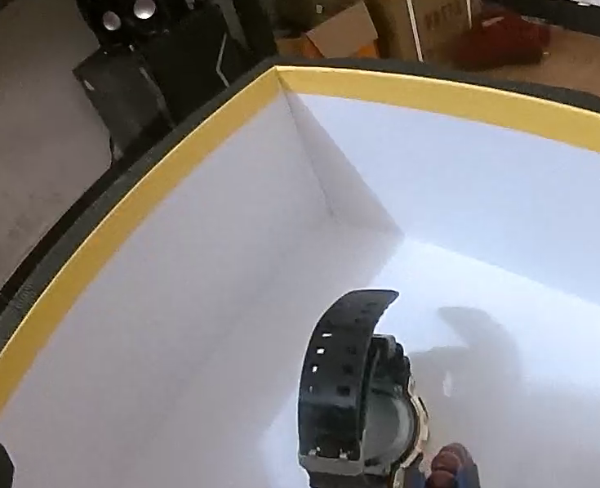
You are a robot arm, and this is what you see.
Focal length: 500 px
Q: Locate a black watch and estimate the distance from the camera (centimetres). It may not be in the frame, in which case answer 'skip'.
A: (350, 390), 16.0 cm
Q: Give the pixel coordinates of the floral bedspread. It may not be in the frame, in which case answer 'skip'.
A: skip
